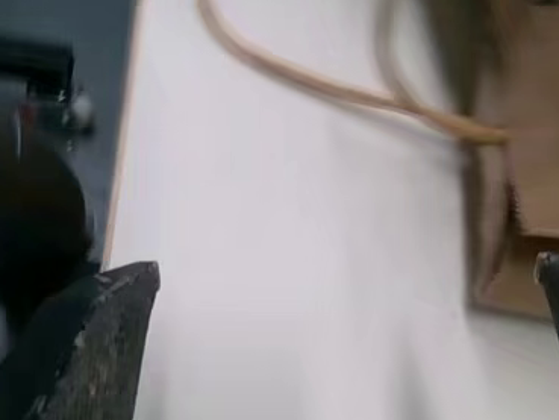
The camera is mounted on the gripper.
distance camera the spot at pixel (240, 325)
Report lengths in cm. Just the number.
16.9
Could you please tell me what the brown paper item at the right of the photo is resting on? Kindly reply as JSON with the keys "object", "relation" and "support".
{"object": "brown paper item", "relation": "on", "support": "white surface"}
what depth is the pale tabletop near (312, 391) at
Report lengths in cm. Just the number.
16.6
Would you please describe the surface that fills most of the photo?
It is a smooth, plain white surface, like a tabletop, with a thin tan edge on the left.
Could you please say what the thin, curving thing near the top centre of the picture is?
It is a tan, cord-like loop that looks like the handle of a paper bag.
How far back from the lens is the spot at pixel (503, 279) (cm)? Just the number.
18.5
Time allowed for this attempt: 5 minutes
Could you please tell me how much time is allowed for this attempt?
5 minutes
